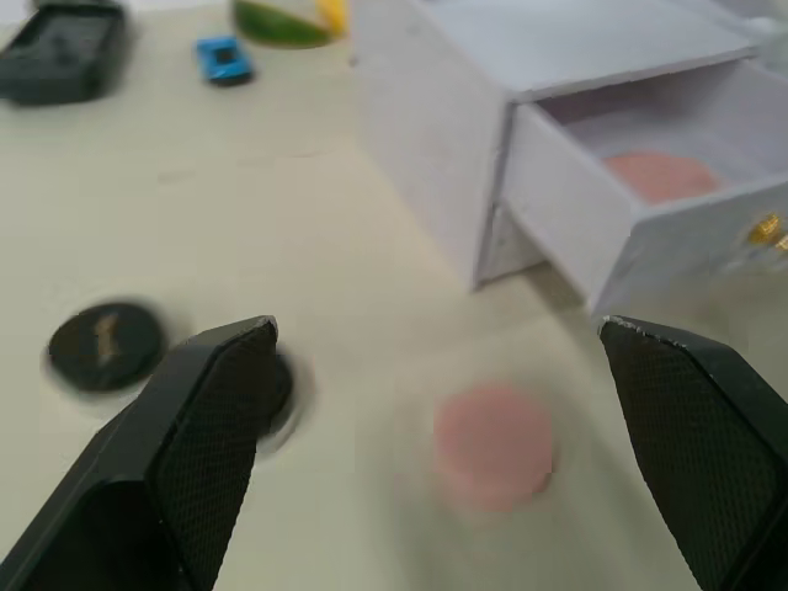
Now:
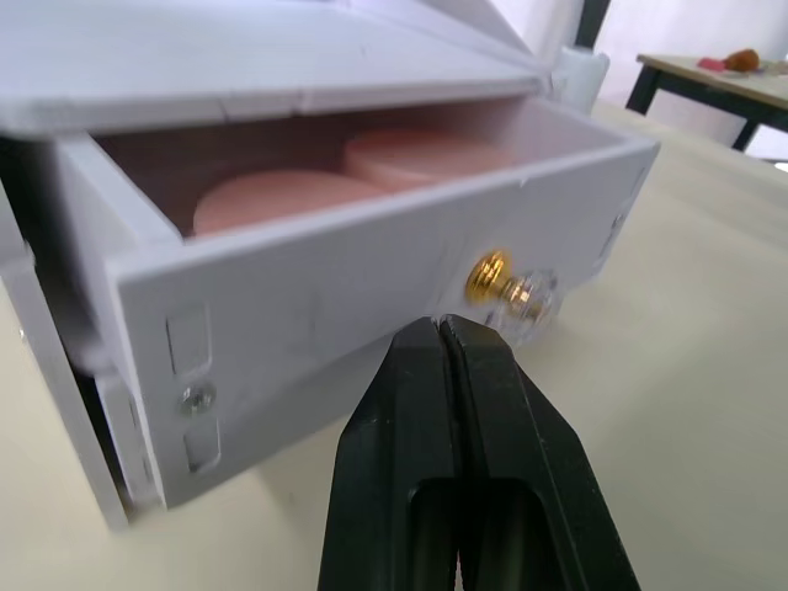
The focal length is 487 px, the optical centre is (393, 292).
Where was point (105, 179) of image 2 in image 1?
[538, 124]
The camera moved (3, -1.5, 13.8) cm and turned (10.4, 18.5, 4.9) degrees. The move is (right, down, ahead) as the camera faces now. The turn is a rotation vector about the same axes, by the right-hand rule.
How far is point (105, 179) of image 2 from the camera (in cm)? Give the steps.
Match in image 1: (538, 124)
Lens distortion: small
Corrected for the turn = (538, 124) rotated by (-10.4, -18.5, -4.9) degrees = (364, 219)
Disparity in x = 364 - 105 = 259 px
Pixels from centre = 364 - 393 = -29 px
Depth = (focal length * move right - pixels from centre * move ahead) / disparity = (487 * 3 - (-29) * 13.8) / 259 = (1461 - (-400.2)) / 259 = 1861.2 / 259 = 7.2 cm
